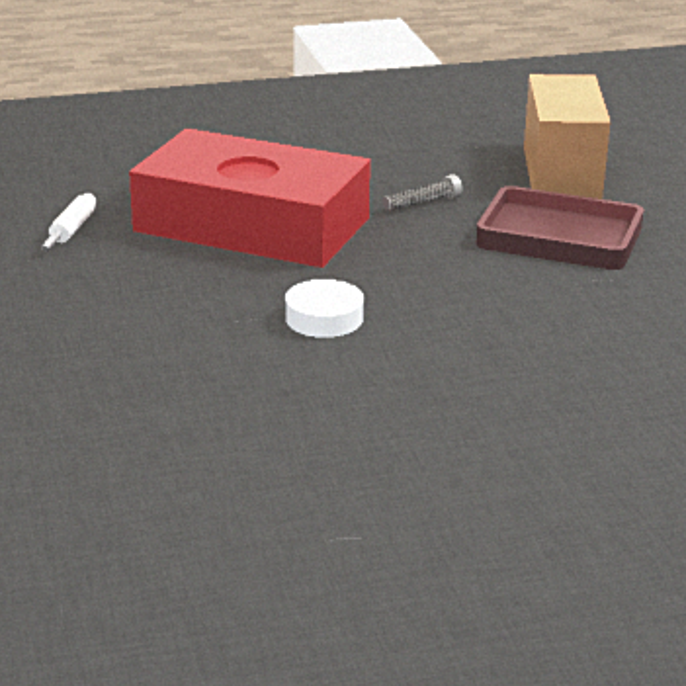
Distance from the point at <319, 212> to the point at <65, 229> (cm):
13.1 cm
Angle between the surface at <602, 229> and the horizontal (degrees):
0°
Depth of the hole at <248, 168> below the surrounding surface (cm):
0.4 cm
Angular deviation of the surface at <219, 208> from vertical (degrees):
0°
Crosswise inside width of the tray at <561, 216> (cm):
5.0 cm
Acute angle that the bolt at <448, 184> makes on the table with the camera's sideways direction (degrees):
32°
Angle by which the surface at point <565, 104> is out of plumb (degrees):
90°
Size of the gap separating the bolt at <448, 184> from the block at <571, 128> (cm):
3.8 cm
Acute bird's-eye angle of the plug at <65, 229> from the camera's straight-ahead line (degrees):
13°
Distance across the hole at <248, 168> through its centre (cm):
3.1 cm
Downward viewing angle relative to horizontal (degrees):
29°
